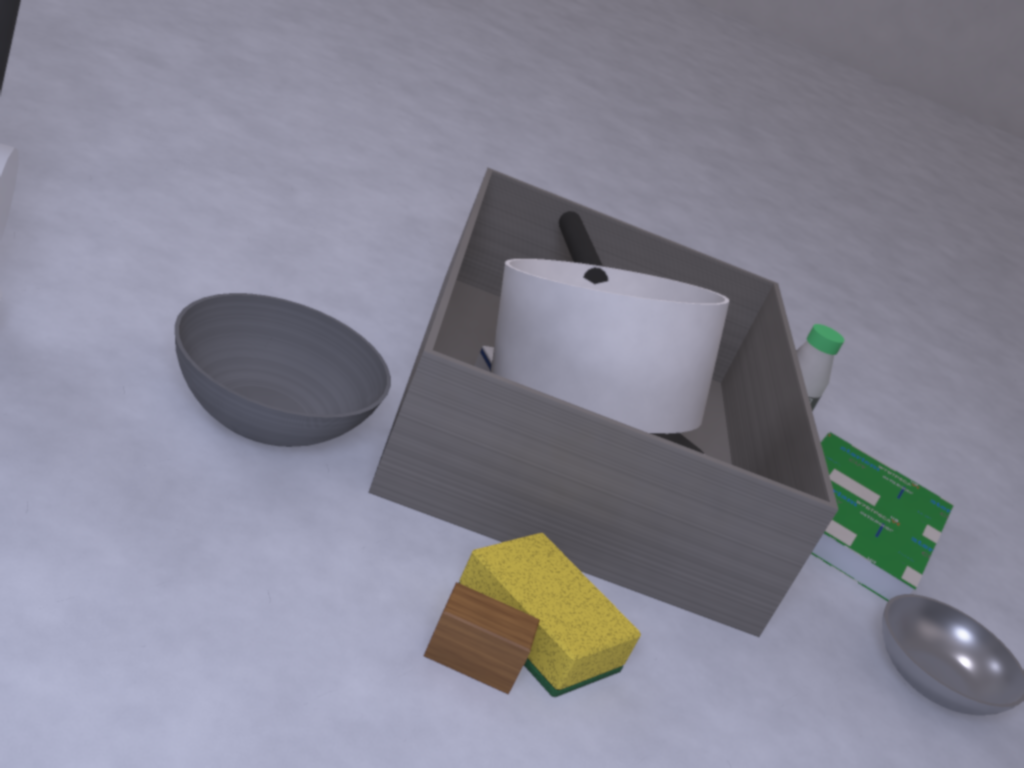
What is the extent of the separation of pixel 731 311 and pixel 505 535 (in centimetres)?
43.6

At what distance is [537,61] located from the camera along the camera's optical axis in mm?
2095

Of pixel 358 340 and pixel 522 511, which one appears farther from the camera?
pixel 358 340

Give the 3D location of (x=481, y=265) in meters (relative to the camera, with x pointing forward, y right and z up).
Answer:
(1.212, -0.030, 0.115)

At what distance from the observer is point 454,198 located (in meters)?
1.415

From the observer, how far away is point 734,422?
114.7 centimetres

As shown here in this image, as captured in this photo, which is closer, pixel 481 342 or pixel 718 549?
pixel 718 549

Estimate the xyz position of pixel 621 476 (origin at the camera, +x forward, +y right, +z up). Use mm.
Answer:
(848, 74, -63)

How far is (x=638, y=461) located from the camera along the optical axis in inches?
33.12

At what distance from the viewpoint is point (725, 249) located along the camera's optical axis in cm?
162.0

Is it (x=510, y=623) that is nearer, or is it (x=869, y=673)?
(x=510, y=623)

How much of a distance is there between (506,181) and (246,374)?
1.177ft

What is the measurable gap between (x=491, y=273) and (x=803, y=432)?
1.263 ft

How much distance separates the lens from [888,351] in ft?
4.985

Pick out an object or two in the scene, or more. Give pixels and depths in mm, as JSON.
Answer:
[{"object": "book", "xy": [878, 522], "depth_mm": 1070}, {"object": "block", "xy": [482, 638], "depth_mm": 735}]

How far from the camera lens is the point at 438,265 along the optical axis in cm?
124.2

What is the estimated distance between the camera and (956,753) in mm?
869

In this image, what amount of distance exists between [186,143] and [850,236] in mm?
1053
